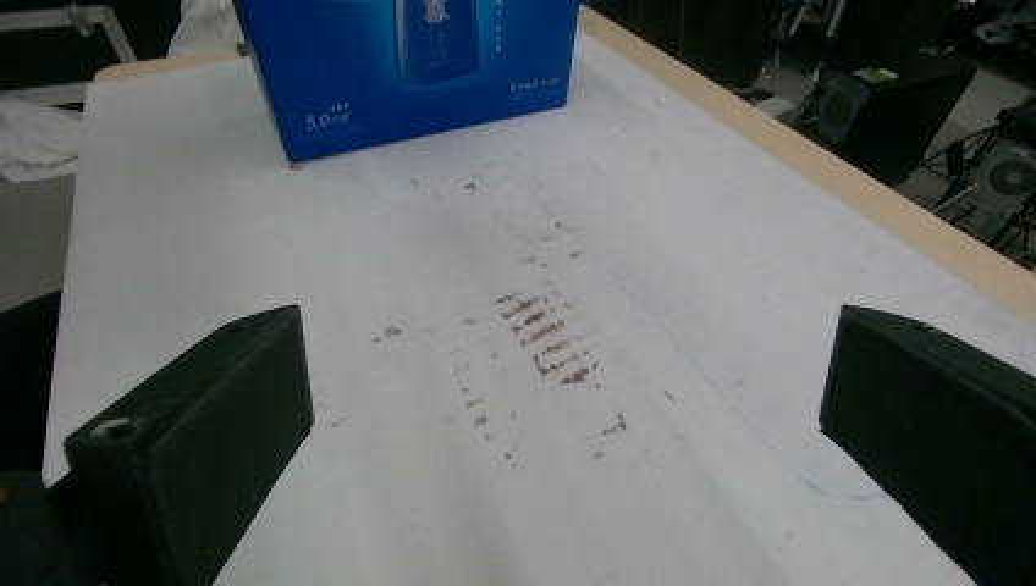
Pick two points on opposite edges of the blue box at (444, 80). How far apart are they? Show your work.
Real size ≈ 24.5 cm
Edge pixels: (260, 80), (568, 80)
Size in the image = 568 - 260 = 308 px
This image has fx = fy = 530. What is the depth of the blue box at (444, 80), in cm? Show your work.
Distance = focal length × real size / size in the image = 530 × 24.5 / 308 = 42.2 cm
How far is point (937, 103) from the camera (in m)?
1.437
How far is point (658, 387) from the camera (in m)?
0.272
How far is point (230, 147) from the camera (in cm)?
41.9
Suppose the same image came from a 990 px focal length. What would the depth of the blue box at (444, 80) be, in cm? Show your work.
Distance = focal length × real size / size in the image = 990 × 24.5 / 308 = 78.8 cm
